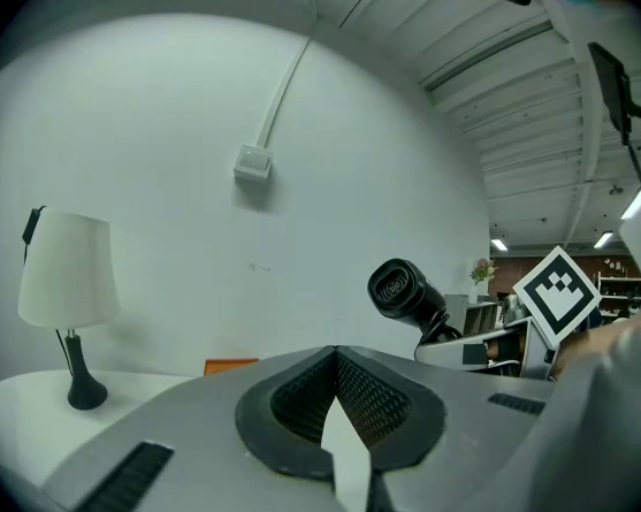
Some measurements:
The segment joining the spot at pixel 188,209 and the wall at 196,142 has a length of 19.5 cm.
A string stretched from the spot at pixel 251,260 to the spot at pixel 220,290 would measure 10.8 cm.
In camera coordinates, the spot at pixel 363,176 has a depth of 59.0 cm.
